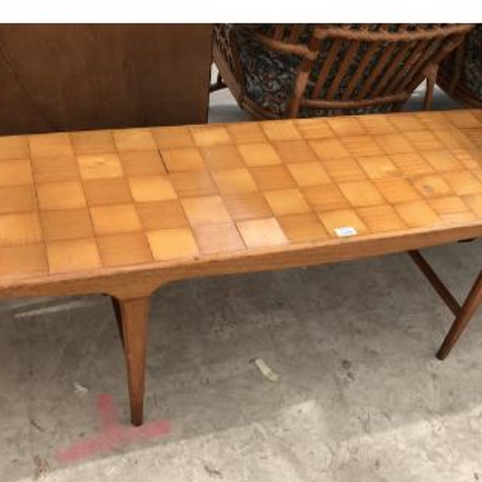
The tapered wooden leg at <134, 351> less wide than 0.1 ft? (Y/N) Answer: N
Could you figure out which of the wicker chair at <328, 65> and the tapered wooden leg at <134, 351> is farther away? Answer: the wicker chair
